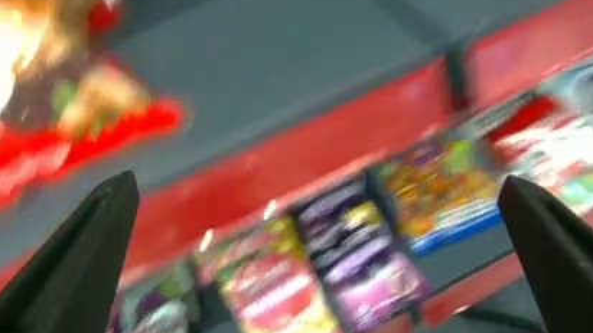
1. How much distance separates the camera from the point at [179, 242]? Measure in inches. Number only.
10.1
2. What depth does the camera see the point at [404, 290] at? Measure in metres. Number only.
0.596
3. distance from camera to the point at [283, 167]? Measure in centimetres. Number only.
26.2
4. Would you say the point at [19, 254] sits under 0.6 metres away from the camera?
yes
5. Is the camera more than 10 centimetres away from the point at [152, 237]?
yes
